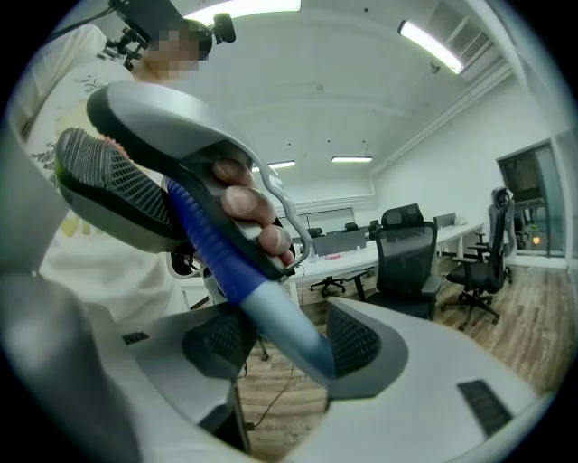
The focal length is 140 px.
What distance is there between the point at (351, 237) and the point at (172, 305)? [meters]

Approximately 3.200 m.

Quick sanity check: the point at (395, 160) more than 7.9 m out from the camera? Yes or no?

no

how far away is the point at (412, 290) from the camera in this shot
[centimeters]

Around 88.6 cm.

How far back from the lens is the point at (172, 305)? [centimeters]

About 177.2 cm.

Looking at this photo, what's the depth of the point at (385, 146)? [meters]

3.610 m.

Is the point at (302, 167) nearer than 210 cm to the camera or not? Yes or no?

no

